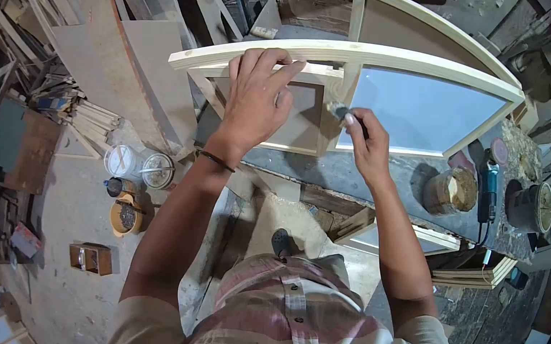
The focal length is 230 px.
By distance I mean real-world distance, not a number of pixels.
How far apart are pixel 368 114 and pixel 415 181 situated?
0.401 metres

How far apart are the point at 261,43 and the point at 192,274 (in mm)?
1151

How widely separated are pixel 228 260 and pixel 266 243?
0.831 ft

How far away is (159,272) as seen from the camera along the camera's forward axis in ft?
0.815

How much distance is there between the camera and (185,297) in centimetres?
100.1

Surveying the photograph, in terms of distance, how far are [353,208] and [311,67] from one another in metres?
0.942

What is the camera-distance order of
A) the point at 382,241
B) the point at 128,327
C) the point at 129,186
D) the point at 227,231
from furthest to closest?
the point at 227,231 → the point at 129,186 → the point at 382,241 → the point at 128,327

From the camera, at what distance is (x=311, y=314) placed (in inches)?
10.20

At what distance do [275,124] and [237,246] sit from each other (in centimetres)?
115.9

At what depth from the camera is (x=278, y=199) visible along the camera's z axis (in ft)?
4.464

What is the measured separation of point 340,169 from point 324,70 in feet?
1.228

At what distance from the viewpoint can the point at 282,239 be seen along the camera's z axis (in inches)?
50.22

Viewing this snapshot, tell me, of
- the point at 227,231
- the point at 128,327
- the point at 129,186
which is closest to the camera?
the point at 128,327

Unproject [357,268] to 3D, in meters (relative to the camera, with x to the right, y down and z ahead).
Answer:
(0.499, 0.570, 1.191)

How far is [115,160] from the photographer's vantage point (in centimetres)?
96.8

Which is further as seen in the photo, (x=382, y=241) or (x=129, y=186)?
(x=129, y=186)

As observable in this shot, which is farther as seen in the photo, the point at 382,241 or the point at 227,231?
the point at 227,231

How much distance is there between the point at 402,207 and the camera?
335mm

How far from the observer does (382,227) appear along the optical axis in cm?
34.2

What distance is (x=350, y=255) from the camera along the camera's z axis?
1.222 m

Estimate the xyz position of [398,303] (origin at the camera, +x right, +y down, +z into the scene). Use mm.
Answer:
(218, 225, 298)

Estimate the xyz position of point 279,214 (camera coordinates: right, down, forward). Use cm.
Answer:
(2.4, 25.8, 134.1)
